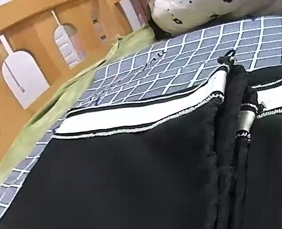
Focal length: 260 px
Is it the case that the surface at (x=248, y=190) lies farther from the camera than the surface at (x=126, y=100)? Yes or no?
No.
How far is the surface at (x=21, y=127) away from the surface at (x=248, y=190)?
~672 mm.
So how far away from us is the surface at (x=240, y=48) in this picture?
~405 mm.
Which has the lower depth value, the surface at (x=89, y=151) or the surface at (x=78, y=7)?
The surface at (x=89, y=151).
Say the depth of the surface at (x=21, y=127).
~673 mm.
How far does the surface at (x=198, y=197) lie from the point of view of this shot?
~146 mm.
